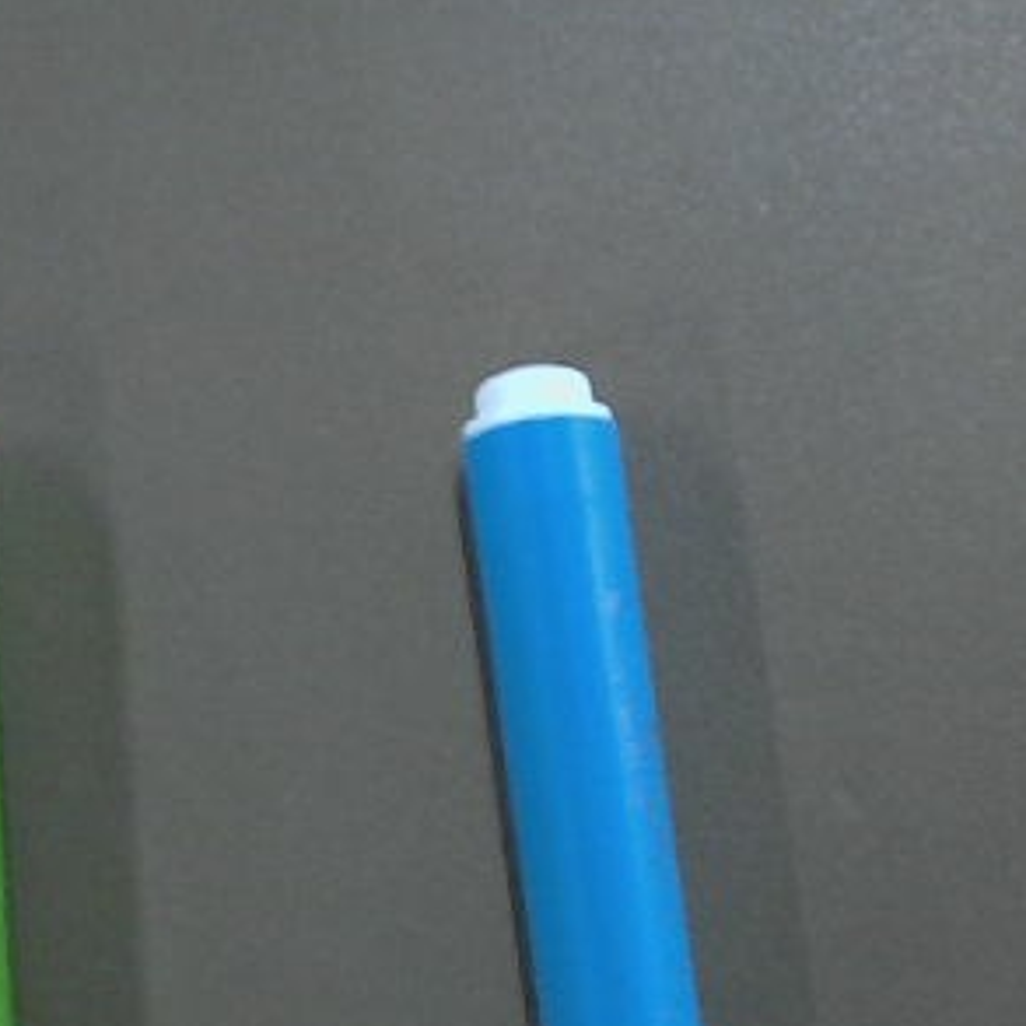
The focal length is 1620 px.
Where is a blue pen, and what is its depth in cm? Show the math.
Pixel: (544, 470)
Endpoints: (525, 905), (677, 884)
Apparent size = sqrt((677 - 525)^2 + (905 - 884)^2) = 153 px
Real size: about 1.5 cm
Distance from the camera = focal length * real size / apparent size = 1620 * 1.5 / 153 = 15.9 cm
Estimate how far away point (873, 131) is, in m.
0.175
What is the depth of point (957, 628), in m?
0.169
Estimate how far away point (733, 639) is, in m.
0.170
